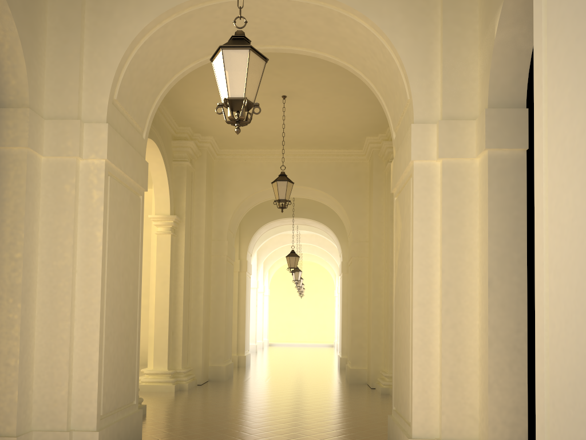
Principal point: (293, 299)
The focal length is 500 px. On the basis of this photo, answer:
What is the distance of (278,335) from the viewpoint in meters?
40.9

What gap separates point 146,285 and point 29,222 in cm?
1366

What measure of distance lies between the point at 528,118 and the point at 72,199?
510 centimetres

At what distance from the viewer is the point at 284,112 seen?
38.5 feet

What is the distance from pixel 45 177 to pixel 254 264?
22061mm

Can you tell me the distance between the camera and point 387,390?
12075 mm

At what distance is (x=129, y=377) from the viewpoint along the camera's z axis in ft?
22.2

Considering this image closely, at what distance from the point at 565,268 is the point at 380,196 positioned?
11.4 metres

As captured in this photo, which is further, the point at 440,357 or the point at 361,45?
the point at 361,45

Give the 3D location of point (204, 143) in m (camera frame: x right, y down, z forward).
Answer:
(-2.38, -4.18, 13.41)

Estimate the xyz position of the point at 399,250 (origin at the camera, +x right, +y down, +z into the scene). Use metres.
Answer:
(1.41, -0.66, 6.64)

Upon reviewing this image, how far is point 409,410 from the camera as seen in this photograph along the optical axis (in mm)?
5804

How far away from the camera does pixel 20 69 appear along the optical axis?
5.48 meters

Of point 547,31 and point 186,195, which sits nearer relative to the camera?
point 547,31

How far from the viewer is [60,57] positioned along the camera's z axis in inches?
231

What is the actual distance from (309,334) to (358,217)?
27.0 metres

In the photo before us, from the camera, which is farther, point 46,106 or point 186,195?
point 186,195

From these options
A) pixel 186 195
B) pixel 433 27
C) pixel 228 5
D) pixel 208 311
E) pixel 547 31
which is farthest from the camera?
pixel 208 311

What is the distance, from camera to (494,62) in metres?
5.28

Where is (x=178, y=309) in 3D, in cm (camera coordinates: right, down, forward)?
(-288, 24, 1257)

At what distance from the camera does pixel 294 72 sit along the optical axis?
32.3 ft

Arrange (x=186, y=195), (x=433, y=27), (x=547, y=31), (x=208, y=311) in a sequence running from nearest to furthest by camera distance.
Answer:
(x=547, y=31), (x=433, y=27), (x=186, y=195), (x=208, y=311)

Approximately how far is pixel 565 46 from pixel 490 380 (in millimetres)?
3630
